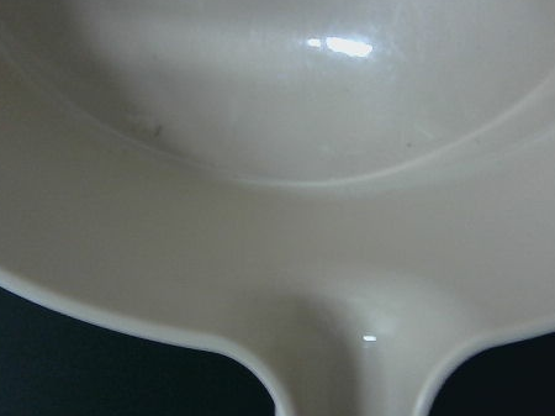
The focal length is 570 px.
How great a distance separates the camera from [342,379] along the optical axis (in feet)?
0.429

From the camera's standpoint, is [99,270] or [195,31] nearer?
[99,270]

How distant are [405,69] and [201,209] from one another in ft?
0.224

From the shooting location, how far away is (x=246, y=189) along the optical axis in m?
0.162

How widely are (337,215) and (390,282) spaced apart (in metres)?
0.026

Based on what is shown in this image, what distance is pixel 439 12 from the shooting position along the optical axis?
15.5 cm

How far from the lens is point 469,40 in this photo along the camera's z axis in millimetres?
156

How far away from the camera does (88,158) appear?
15.4 cm

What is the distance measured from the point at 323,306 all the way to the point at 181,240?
0.039m

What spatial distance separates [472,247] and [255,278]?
0.177 feet

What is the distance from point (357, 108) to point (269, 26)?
0.108 ft

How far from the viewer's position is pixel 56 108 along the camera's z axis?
6.32 inches

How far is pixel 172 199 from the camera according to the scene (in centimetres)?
15.3

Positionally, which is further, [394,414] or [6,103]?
[6,103]

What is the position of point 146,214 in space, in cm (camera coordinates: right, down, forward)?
(-3.3, 0.2, 14.8)

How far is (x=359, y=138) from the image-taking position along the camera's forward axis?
16.2 cm

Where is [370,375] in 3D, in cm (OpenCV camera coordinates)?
(2.1, 3.8, 13.0)

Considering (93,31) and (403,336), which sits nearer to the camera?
(403,336)

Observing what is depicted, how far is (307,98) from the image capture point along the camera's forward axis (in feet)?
0.527

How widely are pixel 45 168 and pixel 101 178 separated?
0.014 m

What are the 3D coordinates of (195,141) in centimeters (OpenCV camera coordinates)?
(-2.3, -1.9, 16.4)
